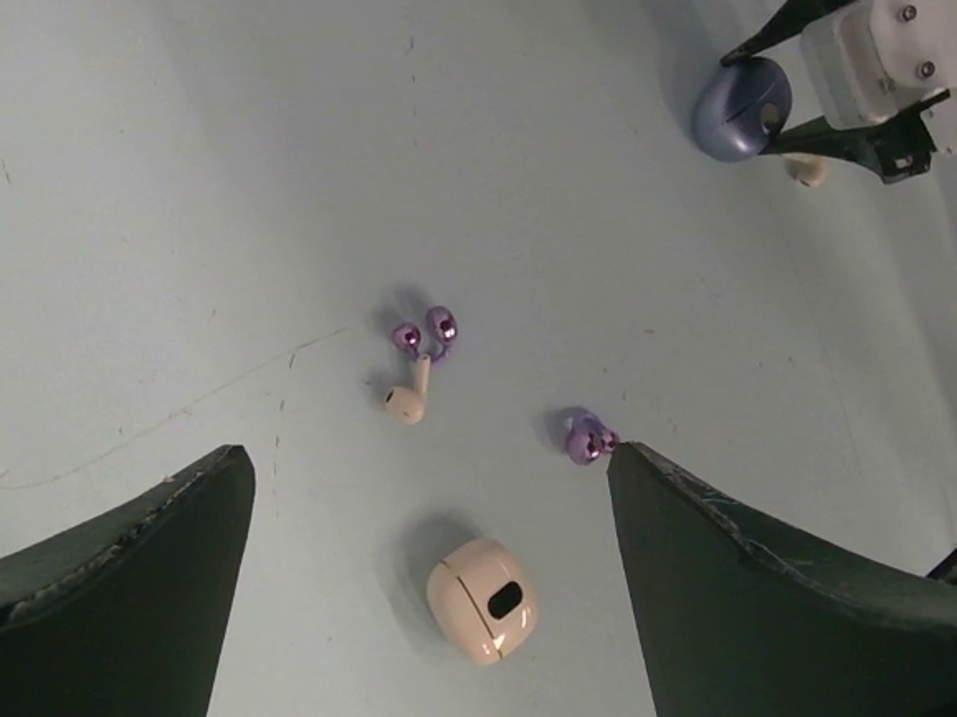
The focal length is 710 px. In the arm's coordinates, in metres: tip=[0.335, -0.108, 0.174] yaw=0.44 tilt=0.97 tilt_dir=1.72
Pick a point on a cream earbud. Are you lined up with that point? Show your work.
Cream earbud: pixel (405, 400)
Spot straight below the gripper: (280, 427)
Error right in the image ≈ 0.054 m
Error up in the image ≈ 0.012 m
Image right, in the arm's axes = (cos(yaw), sin(yaw)) = (cos(0.44), sin(0.44)) = (0.905, 0.426)
Image up, in the arm's axes = (-sin(yaw), cos(yaw)) = (-0.426, 0.905)
Move = error right · image right + error up · image up = 0.054 · (0.905, 0.426) + 0.012 · (-0.426, 0.905) = (0.044, 0.034) m
Goal = tip + move = (0.335, -0.108) + (0.044, 0.034) = (0.379, -0.074) m
Distance to move = √(0.044² + 0.034²) = 0.056 m
Lined up (within 0.02 m)? 0.056 ≥ 0.02, so no
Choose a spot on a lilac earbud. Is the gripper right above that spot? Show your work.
Lilac earbud: pixel (443, 322)
Spot straight below the gripper: (280, 427)
Error right in the image ≈ 0.072 m
Error up in the image ≈ 0.047 m
Image right, in the arm's axes = (cos(yaw), sin(yaw)) = (cos(0.44), sin(0.44)) = (0.905, 0.426)
Image up, in the arm's axes = (-sin(yaw), cos(yaw)) = (-0.426, 0.905)
Move = error right · image right + error up · image up = 0.072 · (0.905, 0.426) + 0.047 · (-0.426, 0.905) = (0.045, 0.073) m
Goal = tip + move = (0.335, -0.108) + (0.045, 0.073) = (0.380, -0.035) m
Distance to move = √(0.045² + 0.073²) = 0.086 m
Lined up (within 0.02 m)? 0.086 ≥ 0.02, so no
